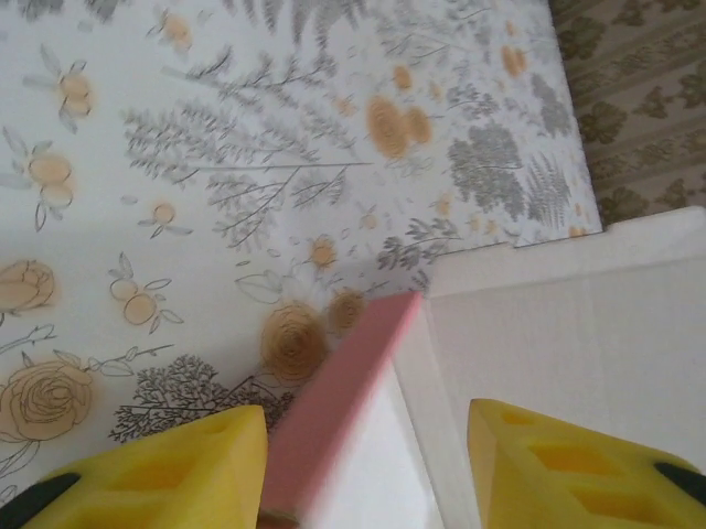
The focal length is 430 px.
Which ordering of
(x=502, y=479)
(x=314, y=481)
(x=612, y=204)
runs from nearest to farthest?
1. (x=502, y=479)
2. (x=314, y=481)
3. (x=612, y=204)

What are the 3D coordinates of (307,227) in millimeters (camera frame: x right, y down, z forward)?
(-28, -21, 242)

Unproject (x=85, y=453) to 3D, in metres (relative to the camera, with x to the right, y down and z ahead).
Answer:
(-0.097, 0.067, 0.152)

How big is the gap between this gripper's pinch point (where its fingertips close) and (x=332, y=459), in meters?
0.039

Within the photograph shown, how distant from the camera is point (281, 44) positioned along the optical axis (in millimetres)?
252

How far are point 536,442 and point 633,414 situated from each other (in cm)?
15.9

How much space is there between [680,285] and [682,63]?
62.4 cm

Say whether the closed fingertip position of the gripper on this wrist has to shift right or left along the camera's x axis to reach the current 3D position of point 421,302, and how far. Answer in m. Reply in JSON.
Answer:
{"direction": "right", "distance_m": 0.030}

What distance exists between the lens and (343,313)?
25.0cm

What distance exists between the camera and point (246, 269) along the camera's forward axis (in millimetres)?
211

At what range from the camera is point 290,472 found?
0.400ft

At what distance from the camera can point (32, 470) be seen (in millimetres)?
141

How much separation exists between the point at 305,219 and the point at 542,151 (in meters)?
0.400

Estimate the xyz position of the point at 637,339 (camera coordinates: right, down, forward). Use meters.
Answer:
(0.119, 0.032, 0.181)

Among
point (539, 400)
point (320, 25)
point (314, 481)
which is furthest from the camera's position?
point (320, 25)

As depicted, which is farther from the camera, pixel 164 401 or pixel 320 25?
pixel 320 25

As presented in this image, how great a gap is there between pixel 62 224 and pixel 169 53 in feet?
0.317

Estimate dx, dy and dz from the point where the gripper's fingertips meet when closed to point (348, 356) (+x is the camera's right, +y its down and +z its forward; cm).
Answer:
(-0.5, 0.3, 8.1)

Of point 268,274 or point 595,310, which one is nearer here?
point 595,310

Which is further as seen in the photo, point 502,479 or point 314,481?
point 314,481

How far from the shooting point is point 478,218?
0.384 meters

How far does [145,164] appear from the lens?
184mm

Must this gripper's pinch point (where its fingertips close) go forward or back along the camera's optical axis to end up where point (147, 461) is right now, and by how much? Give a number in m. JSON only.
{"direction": "back", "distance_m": 0.022}

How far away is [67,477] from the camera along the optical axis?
64mm

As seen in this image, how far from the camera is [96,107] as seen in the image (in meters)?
0.174

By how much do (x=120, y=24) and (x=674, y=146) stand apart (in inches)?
28.48

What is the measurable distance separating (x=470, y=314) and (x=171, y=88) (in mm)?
175
